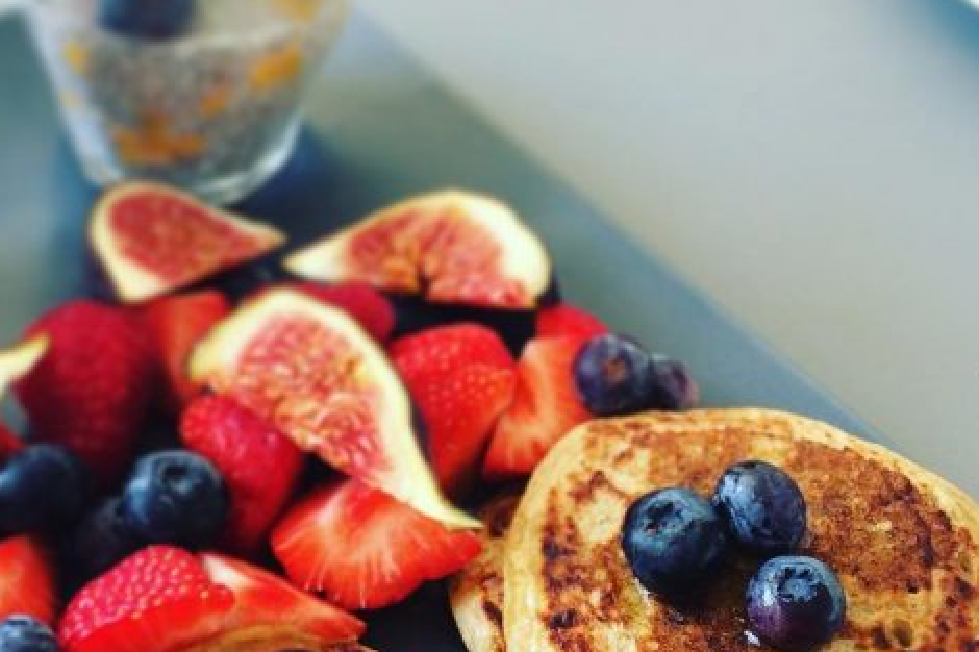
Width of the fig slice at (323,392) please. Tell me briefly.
Something like 21 mm.
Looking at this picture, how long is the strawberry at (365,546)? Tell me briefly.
31 mm or so.
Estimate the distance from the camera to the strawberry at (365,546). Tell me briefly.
392 mm or so.
